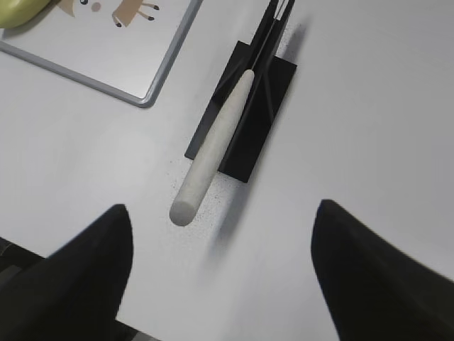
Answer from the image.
Going 6.5cm along the direction the fingers point: short of the handle at pixel (213, 149) still? Answer in JSON.
Answer:
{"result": true}
